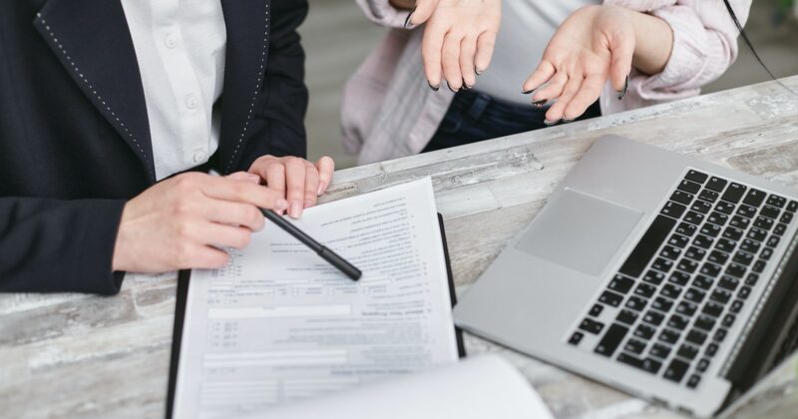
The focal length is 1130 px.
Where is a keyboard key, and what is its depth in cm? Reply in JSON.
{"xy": [647, 245], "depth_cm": 98.2}
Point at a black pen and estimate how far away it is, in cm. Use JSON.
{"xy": [314, 245], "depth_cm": 97.5}
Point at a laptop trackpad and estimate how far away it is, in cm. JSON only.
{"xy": [579, 231], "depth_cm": 100.6}
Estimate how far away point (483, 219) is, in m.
1.041
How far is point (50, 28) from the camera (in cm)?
105.6
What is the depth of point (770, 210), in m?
1.014
